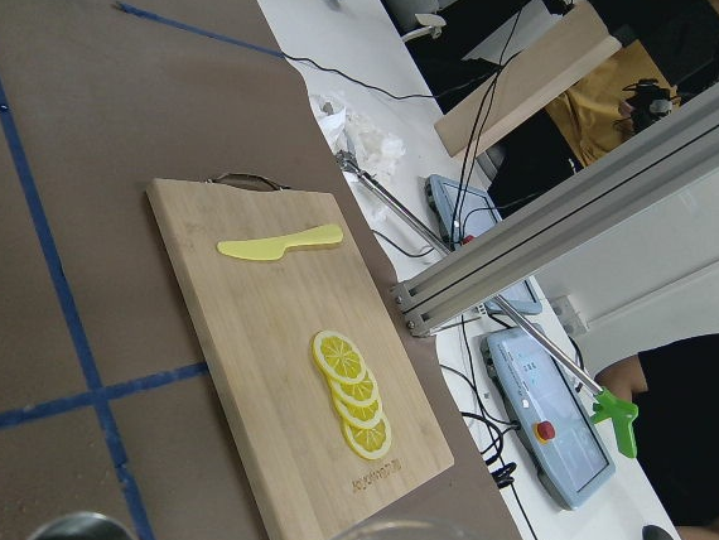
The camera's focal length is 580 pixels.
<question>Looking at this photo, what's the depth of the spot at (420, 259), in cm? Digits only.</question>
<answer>101.1</answer>
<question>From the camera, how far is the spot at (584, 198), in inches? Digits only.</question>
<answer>21.8</answer>
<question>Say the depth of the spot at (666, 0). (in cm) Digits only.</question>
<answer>105.1</answer>
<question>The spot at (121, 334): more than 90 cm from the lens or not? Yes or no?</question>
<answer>no</answer>
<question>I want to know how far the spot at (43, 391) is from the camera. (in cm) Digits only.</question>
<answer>37.0</answer>
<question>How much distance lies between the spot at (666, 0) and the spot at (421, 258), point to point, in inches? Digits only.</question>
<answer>25.1</answer>
